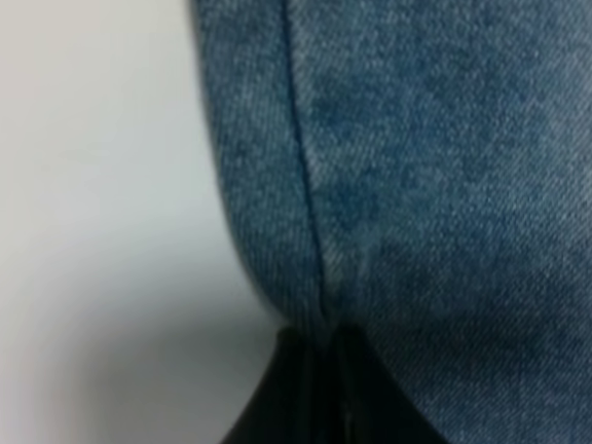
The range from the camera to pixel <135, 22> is 10 centimetres.
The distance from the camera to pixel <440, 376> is 12 centimetres.
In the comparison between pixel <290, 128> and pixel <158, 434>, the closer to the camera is pixel <290, 128>.
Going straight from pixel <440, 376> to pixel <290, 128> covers 6 centimetres.
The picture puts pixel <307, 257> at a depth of 11 centimetres.
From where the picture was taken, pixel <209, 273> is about 11 centimetres away.
